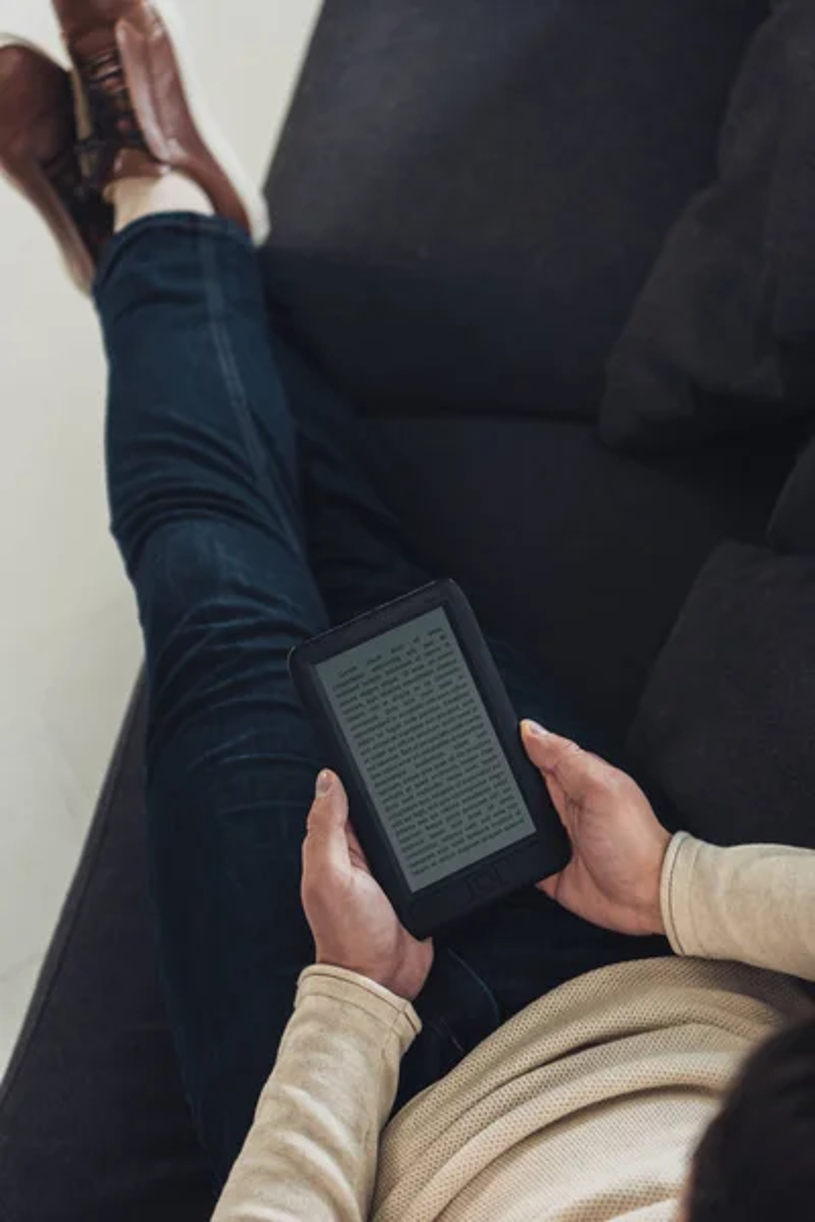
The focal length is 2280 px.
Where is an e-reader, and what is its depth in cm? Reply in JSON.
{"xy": [428, 756], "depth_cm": 116.7}
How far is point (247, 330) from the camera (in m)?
1.39
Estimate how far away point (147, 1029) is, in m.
1.28
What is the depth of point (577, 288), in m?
1.41
